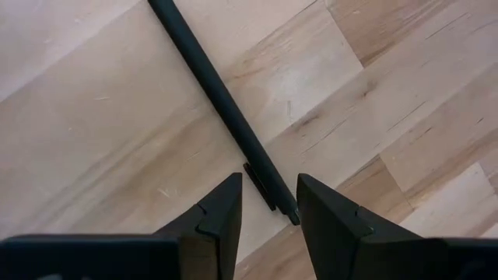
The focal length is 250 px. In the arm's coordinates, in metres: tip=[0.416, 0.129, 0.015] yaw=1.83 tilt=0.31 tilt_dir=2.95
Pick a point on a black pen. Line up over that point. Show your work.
Black pen: at (222, 98)
Where the gripper would land: (265, 176)
Error right in the image: about -0.022 m
Error up in the image: about 0.039 m
Image right, in the arm's axes = (cos(yaw), sin(yaw)) = (cos(1.83), sin(1.83)) = (-0.256, 0.967)
Image up, in the arm's axes = (-sin(yaw), cos(yaw)) = (-0.967, -0.256)
Move = error right * image right + error up * image up = -0.022 * (-0.256, 0.967) + 0.039 * (-0.967, -0.256) = (-0.032, -0.031) m
New position = tip + move = (0.416, 0.129) + (-0.032, -0.031) = (0.384, 0.098) m
Distance to move = sqrt((-0.032)^2 + (-0.031)^2) = 0.045 m
Lined up before the move (within 0.02 m)? 0.045 >= 0.02, so no
